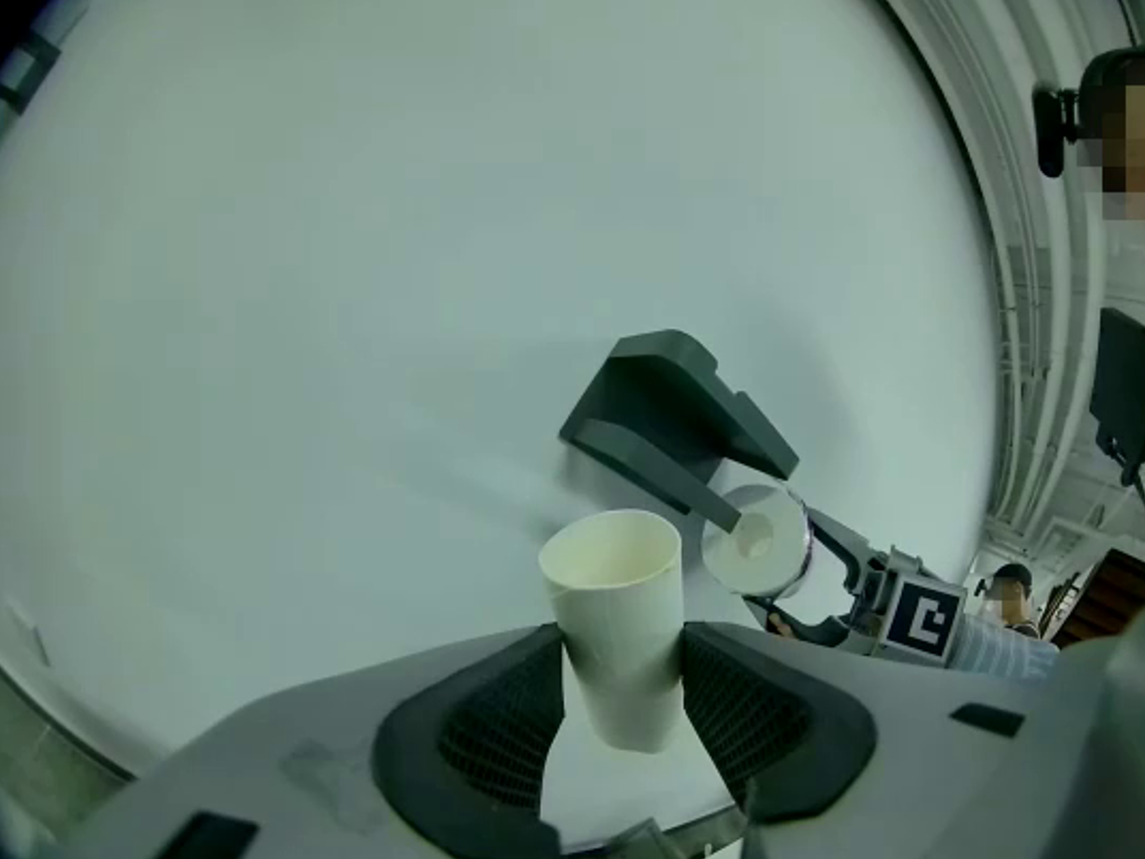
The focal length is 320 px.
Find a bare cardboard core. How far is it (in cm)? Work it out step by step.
Pixel: (776, 560)
Edges: (703, 540), (810, 540)
Size in the image = 810 - 703 = 107 px
Physical size ≈ 9.6 cm
Depth = focal length * physical size / size in the image = 320 * 9.6 / 107 = 28.7 cm
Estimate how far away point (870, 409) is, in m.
0.459
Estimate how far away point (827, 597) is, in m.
0.569
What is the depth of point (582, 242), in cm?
22.8
